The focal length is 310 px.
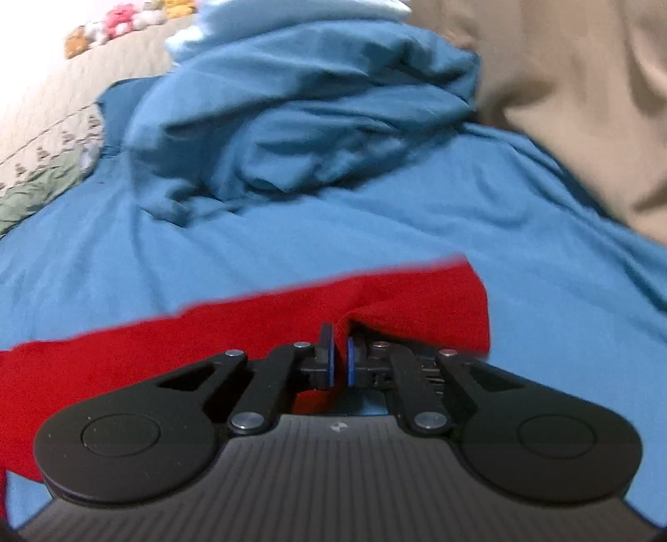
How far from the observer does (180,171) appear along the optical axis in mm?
277

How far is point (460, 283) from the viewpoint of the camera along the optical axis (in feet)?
0.475

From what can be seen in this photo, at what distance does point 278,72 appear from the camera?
10.32 inches

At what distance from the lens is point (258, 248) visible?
0.228 metres

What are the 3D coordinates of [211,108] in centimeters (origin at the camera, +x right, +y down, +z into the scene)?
(-11.9, -14.5, 25.1)

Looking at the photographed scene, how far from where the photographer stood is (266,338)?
142 millimetres

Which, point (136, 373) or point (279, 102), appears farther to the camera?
point (279, 102)

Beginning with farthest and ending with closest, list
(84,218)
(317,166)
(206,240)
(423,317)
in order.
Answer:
(84,218) > (317,166) > (206,240) > (423,317)

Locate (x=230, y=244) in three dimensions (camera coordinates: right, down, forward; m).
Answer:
(-0.084, -0.014, 0.235)

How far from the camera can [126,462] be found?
37 millimetres

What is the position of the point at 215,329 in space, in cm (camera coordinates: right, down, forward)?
(-6.2, 3.4, 14.9)

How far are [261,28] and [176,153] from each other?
0.206m

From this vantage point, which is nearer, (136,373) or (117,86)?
(136,373)

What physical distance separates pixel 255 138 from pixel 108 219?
10.29 inches

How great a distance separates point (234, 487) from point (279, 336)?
0.104m

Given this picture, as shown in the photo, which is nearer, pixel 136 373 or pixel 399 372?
pixel 399 372

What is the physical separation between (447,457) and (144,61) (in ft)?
5.110

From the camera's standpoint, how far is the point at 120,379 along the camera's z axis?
5.20 inches

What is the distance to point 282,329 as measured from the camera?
0.471ft

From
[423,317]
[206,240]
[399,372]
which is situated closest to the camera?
[399,372]

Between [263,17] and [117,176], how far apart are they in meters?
0.500

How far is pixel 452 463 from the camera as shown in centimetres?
4.4

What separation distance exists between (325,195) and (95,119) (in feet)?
4.316
